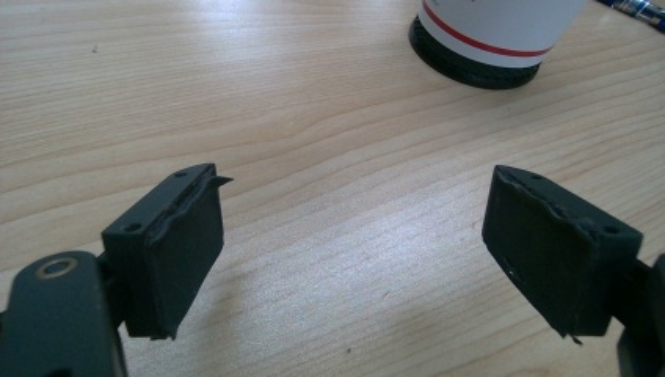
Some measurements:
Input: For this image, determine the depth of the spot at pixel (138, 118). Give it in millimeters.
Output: about 154 mm
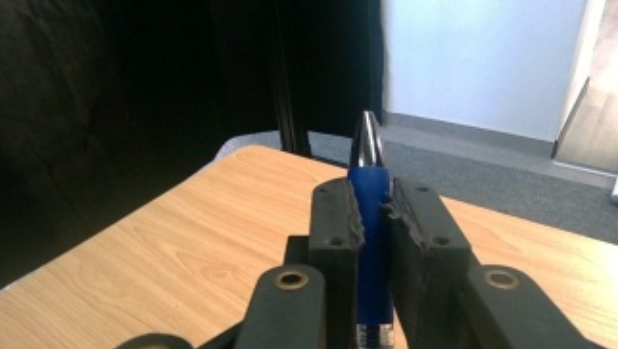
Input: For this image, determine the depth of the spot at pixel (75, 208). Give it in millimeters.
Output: about 1162 mm
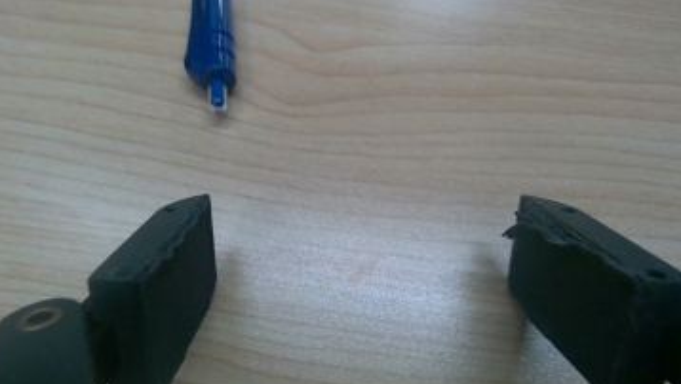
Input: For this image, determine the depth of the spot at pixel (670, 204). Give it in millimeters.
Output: about 122 mm
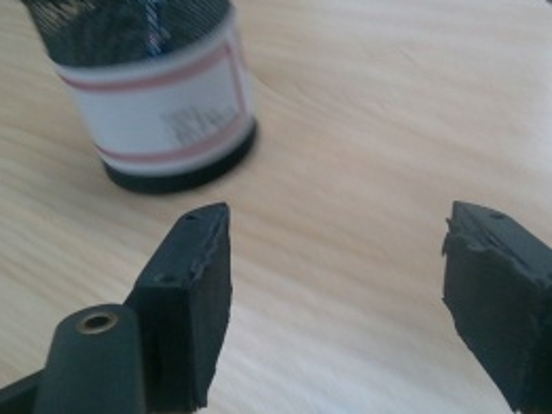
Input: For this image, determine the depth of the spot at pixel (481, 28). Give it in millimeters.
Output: about 302 mm
